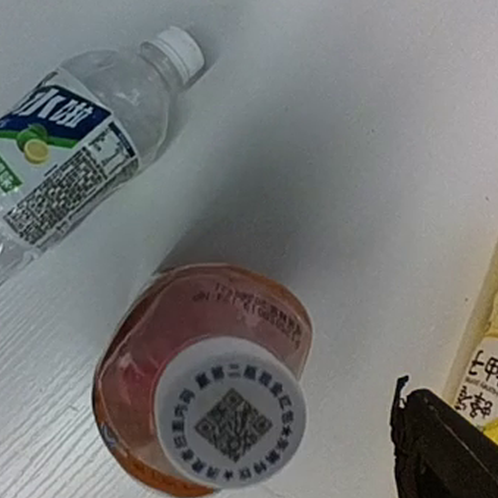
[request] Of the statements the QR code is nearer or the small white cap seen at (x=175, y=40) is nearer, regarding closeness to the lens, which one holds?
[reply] the QR code is nearer
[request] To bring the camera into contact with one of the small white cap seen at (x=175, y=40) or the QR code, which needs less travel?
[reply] the QR code
